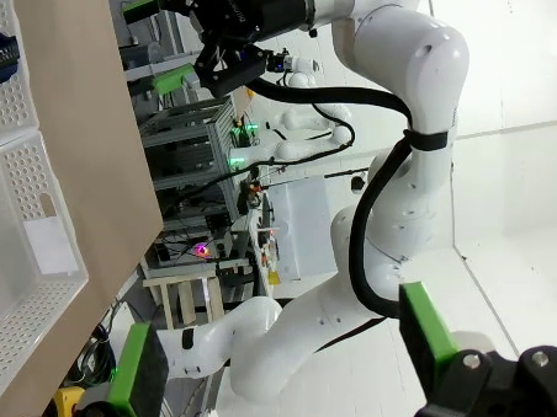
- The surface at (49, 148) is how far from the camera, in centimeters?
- 60.5 cm
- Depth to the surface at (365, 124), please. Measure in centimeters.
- 344.9 cm
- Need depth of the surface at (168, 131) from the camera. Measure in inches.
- 89.0 in
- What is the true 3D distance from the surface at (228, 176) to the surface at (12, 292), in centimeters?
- 170.4 cm
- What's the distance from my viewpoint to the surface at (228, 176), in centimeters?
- 220.0 cm
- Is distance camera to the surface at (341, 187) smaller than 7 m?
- yes
